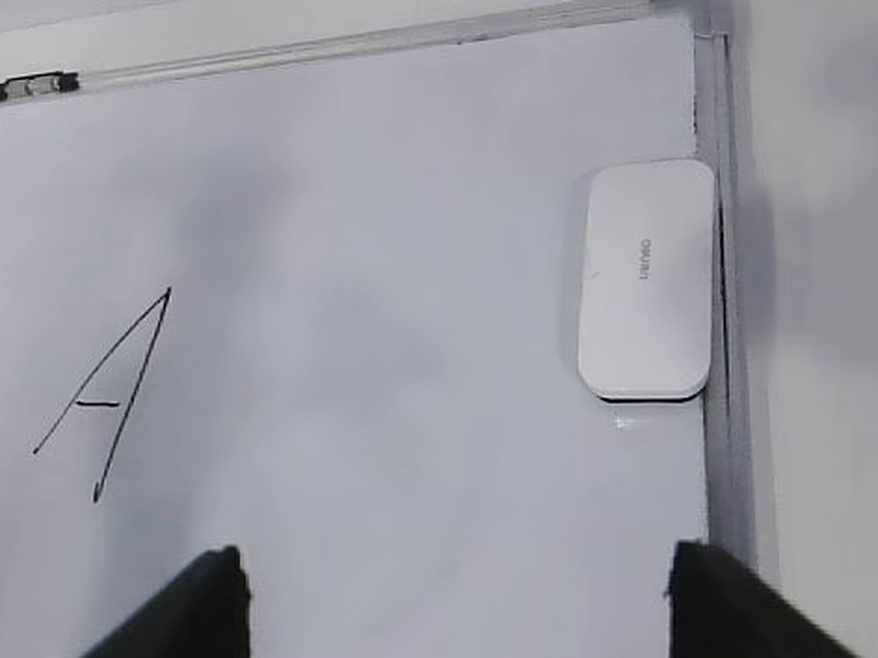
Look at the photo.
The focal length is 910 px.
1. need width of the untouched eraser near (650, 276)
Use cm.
6.3 cm
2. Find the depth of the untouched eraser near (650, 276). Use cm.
44.1 cm
